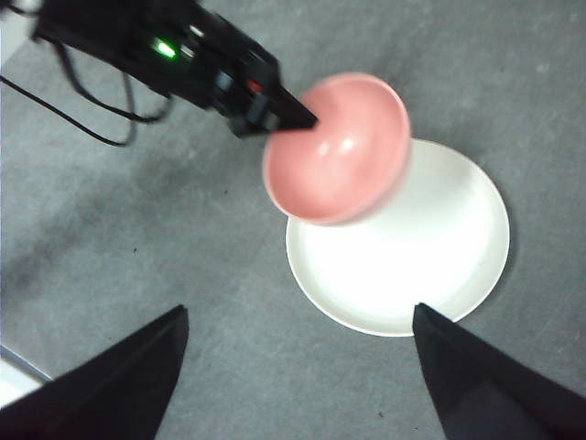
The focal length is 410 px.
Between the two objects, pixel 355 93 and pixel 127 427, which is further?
pixel 355 93

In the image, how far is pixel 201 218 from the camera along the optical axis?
18.55 inches

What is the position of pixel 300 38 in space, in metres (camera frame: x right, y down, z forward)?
(0.001, -0.251, 0.580)

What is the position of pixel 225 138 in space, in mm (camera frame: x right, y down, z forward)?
(-94, -101, 521)

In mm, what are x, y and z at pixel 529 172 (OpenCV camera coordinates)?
(224, -45, 406)

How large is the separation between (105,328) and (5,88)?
519 mm

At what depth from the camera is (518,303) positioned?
1.154 ft

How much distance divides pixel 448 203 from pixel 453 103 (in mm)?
134

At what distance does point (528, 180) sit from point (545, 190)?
0.057 feet

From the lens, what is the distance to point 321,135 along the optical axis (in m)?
0.36

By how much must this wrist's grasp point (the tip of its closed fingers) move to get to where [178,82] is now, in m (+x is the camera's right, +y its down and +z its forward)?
(-0.084, -0.122, 0.159)

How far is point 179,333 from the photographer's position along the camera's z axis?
0.376ft

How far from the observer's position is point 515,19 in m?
0.50

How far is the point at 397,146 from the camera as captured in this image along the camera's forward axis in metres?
0.31

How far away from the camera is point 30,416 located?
0.227 feet

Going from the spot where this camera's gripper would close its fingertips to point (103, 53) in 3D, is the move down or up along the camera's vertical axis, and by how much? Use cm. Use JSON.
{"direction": "up", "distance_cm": 13.3}

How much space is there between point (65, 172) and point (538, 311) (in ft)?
1.89

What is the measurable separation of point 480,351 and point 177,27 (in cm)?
26.2

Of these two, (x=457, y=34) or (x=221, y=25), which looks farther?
(x=457, y=34)

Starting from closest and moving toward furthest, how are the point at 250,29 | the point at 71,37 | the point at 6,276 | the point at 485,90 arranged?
1. the point at 71,37
2. the point at 485,90
3. the point at 6,276
4. the point at 250,29

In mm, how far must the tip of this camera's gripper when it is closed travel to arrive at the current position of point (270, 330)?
280

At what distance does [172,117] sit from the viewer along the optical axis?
56.3 centimetres

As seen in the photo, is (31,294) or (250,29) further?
(250,29)

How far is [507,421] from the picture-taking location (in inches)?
3.00

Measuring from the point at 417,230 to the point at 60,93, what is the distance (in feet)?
1.94

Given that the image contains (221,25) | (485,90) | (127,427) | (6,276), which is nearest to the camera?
(127,427)

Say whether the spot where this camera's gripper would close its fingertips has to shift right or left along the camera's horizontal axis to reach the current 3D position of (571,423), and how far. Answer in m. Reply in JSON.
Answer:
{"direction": "right", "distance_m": 0.043}
